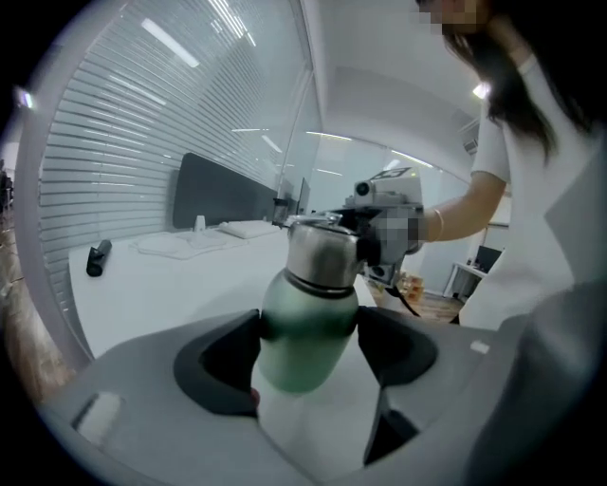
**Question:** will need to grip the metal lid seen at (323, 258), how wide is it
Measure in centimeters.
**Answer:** Approx. 3.4 centimeters.

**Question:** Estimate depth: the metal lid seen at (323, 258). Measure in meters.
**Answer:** Approx. 0.066 meters.

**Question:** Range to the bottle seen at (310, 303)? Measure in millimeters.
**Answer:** Approx. 65 millimeters.

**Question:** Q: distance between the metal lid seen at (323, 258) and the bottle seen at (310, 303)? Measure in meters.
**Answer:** Approx. 0.023 meters.

